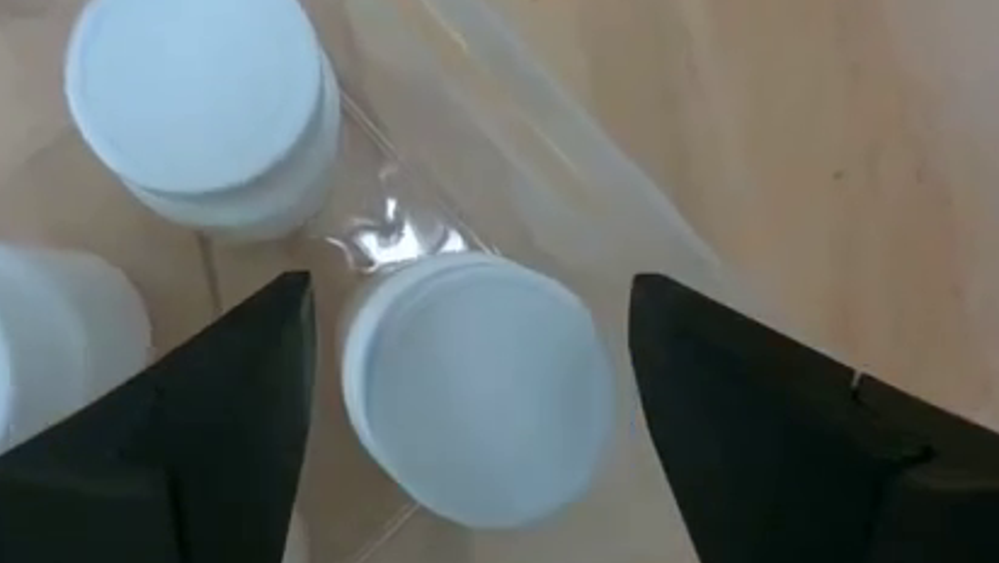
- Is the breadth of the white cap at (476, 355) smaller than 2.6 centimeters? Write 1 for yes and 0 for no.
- 0
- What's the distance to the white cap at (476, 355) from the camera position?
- 10.7 centimeters
